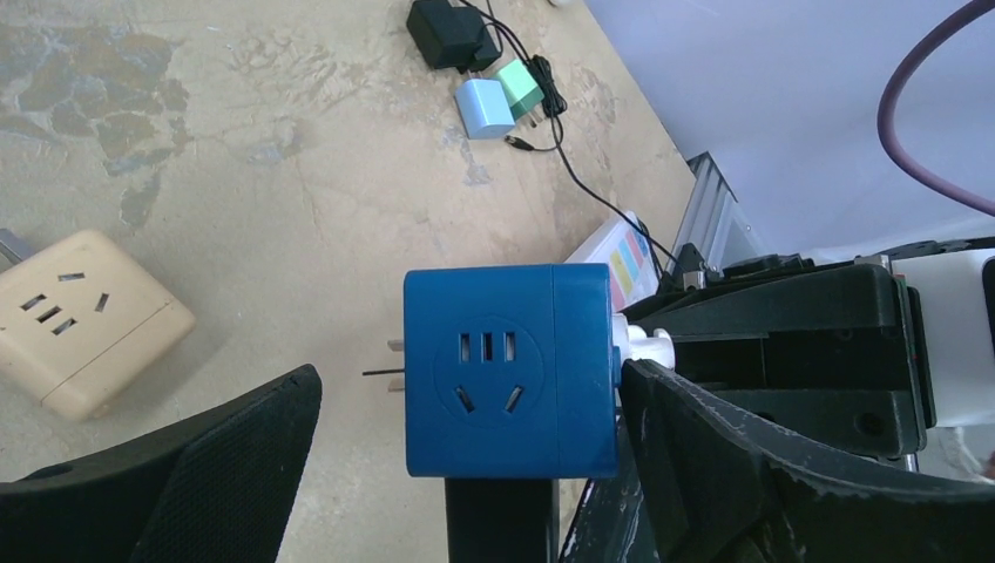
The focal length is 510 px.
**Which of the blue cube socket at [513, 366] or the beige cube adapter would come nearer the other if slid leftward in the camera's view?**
the blue cube socket

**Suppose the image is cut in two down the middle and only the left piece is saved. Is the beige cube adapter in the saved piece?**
yes

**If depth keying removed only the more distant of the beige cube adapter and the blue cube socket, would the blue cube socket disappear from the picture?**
no

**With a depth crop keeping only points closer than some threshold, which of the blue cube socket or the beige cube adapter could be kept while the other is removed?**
the blue cube socket

